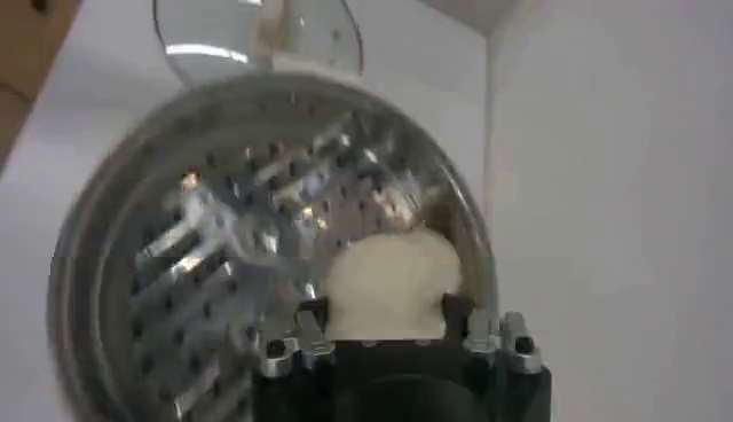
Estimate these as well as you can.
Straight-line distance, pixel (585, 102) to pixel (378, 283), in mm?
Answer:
441 mm
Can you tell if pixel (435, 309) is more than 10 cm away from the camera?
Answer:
yes
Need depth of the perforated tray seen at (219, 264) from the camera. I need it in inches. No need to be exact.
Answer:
11 in
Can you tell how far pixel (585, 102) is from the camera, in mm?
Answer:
490 mm
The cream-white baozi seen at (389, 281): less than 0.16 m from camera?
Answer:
no
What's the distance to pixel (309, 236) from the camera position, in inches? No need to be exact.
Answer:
13 in
